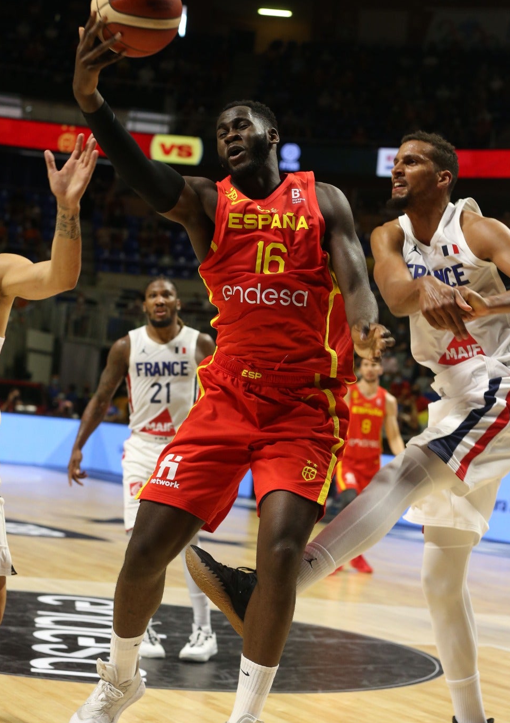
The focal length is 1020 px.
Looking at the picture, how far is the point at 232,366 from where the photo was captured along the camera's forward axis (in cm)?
382

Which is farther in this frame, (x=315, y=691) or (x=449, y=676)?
(x=315, y=691)

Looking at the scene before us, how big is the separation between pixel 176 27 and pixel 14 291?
1211 mm

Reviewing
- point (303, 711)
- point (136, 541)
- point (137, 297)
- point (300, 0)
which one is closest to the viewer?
point (136, 541)

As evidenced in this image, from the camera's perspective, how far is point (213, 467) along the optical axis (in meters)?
3.68

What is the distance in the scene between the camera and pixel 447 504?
13.6 ft

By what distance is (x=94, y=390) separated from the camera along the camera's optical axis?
19.1 m

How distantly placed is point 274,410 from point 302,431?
0.42 ft

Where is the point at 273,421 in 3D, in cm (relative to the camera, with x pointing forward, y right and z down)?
(375, 7, 22)

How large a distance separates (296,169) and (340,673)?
17.0 meters

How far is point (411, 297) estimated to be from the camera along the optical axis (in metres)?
3.77

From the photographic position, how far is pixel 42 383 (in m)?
19.1

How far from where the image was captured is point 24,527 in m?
11.1

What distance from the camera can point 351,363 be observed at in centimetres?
399

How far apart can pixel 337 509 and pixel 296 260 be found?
10037 mm

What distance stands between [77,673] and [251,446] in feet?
7.38

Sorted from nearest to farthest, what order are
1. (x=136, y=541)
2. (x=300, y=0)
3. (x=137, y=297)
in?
(x=136, y=541) → (x=137, y=297) → (x=300, y=0)

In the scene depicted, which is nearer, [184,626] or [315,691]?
[315,691]

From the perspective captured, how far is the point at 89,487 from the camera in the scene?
15800 mm

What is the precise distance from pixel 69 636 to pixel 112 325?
1340 cm

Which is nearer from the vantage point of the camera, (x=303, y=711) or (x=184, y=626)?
(x=303, y=711)

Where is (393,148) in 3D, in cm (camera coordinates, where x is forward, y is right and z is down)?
(2186, 298, -459)

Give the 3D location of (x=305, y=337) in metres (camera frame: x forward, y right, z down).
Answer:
(3.77, 0.19, -0.09)
